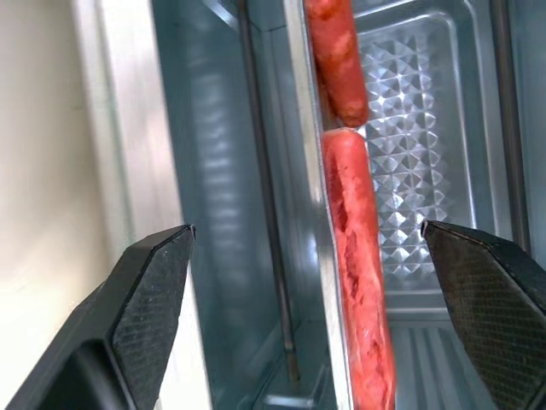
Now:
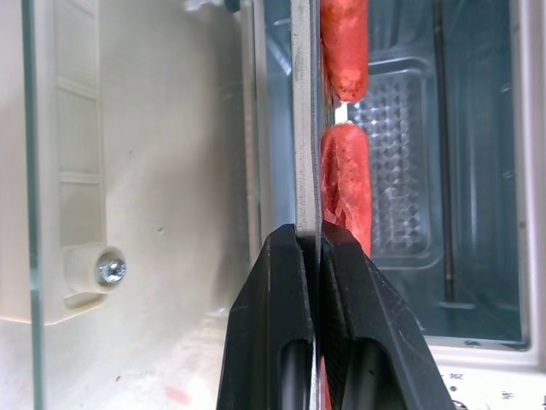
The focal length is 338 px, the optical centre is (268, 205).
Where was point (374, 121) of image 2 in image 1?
[381, 98]
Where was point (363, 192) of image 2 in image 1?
moved
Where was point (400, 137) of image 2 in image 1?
[423, 118]
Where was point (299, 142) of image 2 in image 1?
moved
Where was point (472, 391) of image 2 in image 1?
out of view
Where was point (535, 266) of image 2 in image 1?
out of view
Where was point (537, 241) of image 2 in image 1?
out of view
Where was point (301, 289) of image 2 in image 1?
on the gripper
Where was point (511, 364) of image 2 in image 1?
out of view
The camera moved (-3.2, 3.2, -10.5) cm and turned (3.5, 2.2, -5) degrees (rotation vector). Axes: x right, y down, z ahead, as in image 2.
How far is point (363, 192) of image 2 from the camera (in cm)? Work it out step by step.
Same point in image 1: it moved, so can't triangulate
Depth by eye ≈ 10.1 cm
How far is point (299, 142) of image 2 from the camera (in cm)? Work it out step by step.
Same point in image 1: it moved, so can't triangulate
Depth by eye ≈ 8.1 cm
